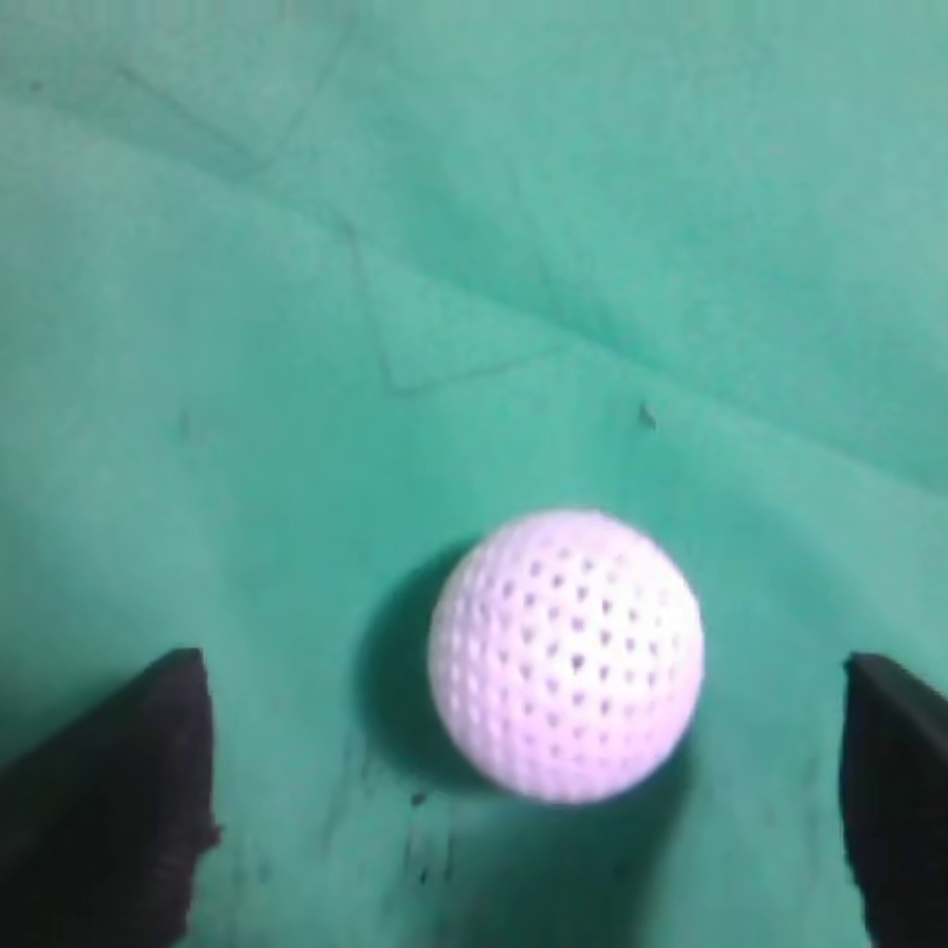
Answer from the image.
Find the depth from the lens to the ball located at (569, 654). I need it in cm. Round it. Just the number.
14
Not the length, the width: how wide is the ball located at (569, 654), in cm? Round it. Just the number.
4
